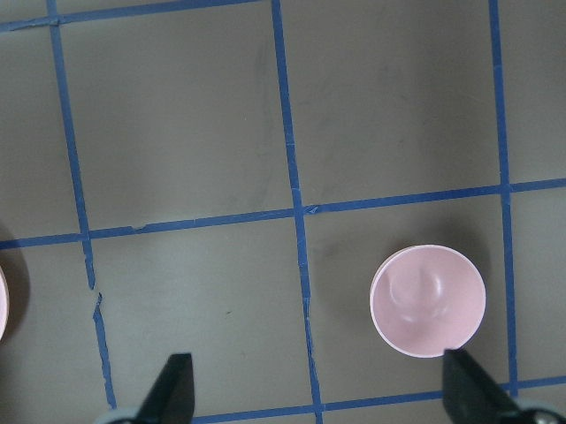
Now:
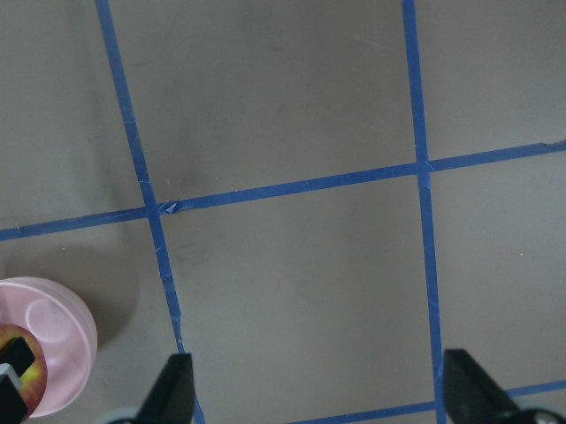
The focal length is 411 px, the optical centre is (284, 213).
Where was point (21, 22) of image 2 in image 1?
[221, 69]
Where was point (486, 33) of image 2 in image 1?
[553, 93]
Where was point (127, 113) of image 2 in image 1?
[289, 137]
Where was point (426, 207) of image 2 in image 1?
[507, 219]
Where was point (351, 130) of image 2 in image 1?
[453, 158]
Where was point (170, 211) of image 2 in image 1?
[312, 212]
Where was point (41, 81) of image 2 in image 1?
[229, 111]
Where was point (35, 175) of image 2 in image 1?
[214, 180]
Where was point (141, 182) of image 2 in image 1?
[292, 189]
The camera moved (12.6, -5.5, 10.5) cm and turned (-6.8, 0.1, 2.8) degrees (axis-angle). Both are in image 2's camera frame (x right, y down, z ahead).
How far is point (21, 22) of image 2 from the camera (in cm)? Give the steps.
Match in image 1: (221, 69)
Lens distortion: small
With the camera's turn undone = (221, 69) rotated by (6.8, -0.1, -2.8) degrees = (209, 15)
Parallax in x = 209 − 21 = 188 px
Pixels from centre = 209 − 284 = -75 px
Depth = (focal length × move right − pixels from centre × move ahead) ÷ parallax = (411 × 12.6 − (-75) × 10.5) ÷ 188 = (5178.6 − (-787.5)) ÷ 188 = 5966.1 ÷ 188 = 31.7 cm
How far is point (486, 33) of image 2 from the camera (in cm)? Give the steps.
Match in image 1: (553, 93)
Lens distortion: small
With the camera's turn undone = (553, 93) rotated by (6.8, -0.1, -2.8) degrees = (556, 24)
Parallax in x = 556 − 486 = 70 px
Pixels from centre = 556 − 284 = 272 px
Depth = (focal length × move right − pixels from centre × move ahead) ÷ parallax = (411 × 12.6 − 272 × 10.5) ÷ 70 = (5178.6 − 2856) ÷ 70 = 2322.6 ÷ 70 = 33.2 cm
